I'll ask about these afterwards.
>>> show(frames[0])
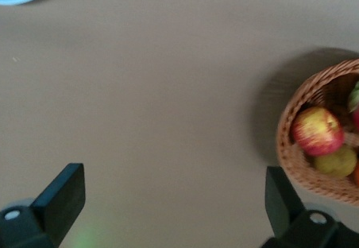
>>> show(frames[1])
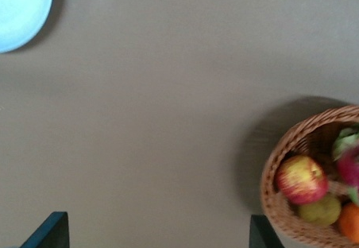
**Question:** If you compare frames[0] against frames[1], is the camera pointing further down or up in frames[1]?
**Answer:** up

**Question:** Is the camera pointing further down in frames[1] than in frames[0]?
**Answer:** no

